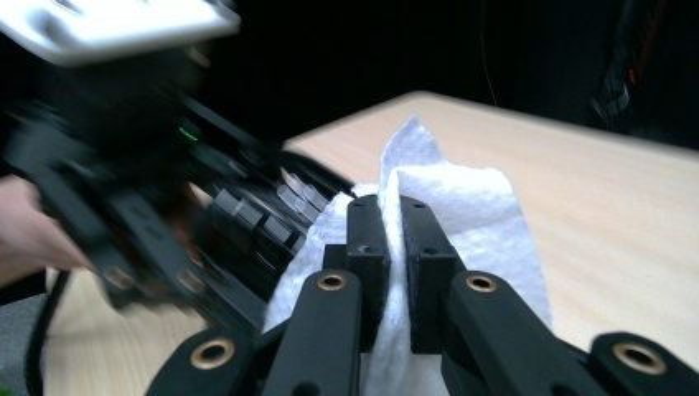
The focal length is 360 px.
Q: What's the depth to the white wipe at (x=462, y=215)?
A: Somewhere near 136 mm.
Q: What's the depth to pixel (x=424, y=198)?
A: Somewhere near 134 mm.
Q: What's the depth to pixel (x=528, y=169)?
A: Somewhere near 404 mm.
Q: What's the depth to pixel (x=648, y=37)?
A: Somewhere near 1365 mm.
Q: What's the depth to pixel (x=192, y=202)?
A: Somewhere near 174 mm.
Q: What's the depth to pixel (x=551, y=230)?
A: Somewhere near 317 mm.
